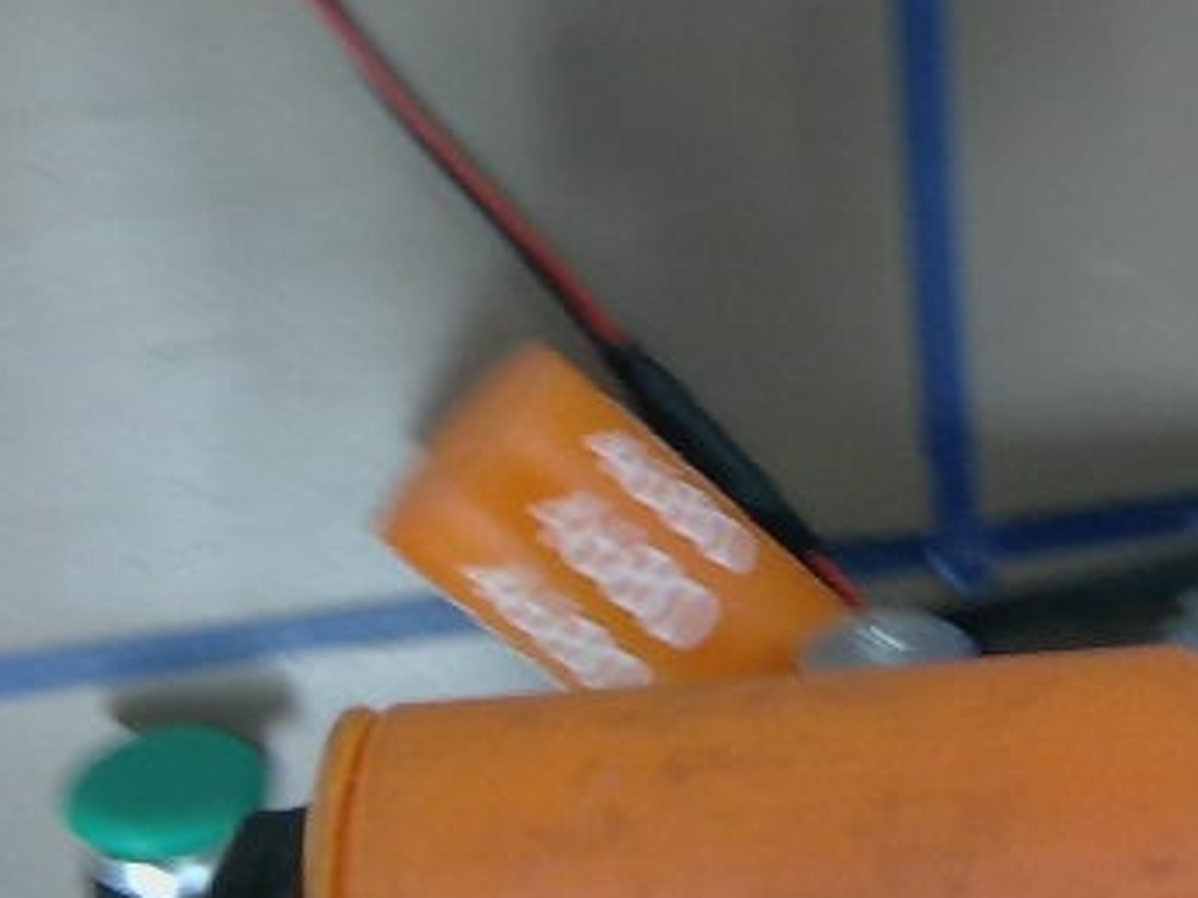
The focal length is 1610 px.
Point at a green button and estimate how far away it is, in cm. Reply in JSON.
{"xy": [172, 791], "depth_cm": 30.6}
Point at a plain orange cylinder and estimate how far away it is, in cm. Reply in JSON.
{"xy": [1008, 878], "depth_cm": 12.8}
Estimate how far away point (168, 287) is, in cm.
30.9
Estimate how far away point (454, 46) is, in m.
0.300
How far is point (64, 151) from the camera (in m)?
0.301
